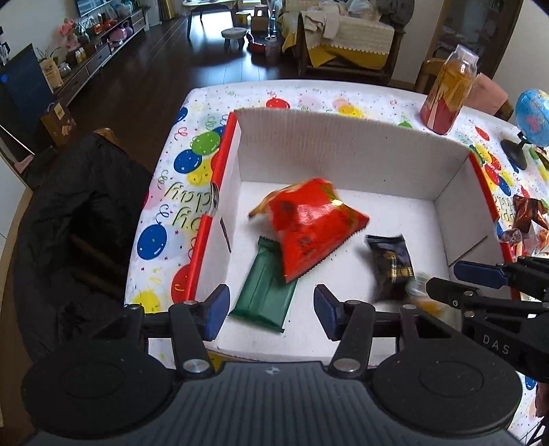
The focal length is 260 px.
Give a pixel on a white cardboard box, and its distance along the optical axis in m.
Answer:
[343,151], 0.263 m

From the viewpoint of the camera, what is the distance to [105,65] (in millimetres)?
2120

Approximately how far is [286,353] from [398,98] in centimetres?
51.6

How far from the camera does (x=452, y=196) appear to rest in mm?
267

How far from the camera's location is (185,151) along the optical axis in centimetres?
34.5

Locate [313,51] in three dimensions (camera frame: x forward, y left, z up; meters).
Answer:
(1.536, -0.300, 1.294)

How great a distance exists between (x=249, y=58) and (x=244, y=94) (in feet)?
6.871

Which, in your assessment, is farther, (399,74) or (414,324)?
(399,74)

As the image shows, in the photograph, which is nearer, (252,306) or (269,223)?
(252,306)

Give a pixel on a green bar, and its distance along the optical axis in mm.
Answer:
(266, 292), 239 mm

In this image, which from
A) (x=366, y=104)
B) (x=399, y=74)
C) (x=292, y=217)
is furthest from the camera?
(x=399, y=74)

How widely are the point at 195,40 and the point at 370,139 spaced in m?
3.116

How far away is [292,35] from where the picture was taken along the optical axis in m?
1.515

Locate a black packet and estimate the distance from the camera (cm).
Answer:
(391, 266), 23.4 cm

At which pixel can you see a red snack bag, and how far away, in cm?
(309, 228), 22.6 cm

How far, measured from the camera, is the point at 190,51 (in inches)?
84.17

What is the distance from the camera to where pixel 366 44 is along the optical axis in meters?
1.427

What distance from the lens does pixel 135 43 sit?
2450 millimetres

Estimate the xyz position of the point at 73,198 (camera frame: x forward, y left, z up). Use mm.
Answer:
(311, 307, 48)

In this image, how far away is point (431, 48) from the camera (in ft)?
4.766

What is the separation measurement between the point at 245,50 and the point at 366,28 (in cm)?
128.7
